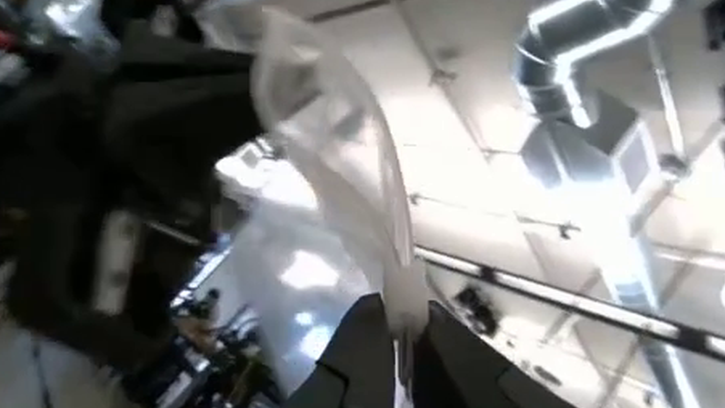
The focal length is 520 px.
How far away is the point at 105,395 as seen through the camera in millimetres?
3791

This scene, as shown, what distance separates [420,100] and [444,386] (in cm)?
353.5

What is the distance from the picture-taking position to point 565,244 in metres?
3.611

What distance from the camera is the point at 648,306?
2975mm

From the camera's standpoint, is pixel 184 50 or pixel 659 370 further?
pixel 659 370

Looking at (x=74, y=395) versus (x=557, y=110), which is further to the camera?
(x=74, y=395)

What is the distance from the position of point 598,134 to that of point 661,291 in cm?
119.7

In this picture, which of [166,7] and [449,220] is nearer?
[166,7]

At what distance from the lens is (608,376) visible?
13.369 ft

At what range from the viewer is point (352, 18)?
334.2 cm

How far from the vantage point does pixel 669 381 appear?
357.0cm

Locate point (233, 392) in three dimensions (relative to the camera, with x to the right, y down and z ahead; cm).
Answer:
(-100.2, 146.8, 394.5)

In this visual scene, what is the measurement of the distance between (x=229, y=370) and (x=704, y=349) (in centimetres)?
317.3

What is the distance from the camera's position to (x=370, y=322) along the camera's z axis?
90mm

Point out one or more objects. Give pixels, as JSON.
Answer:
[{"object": "clear bag", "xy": [399, 269]}]

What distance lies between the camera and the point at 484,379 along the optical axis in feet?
0.225

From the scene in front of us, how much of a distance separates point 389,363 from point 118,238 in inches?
6.01

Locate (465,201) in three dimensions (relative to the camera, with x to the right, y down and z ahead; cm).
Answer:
(77.3, -1.3, 400.3)
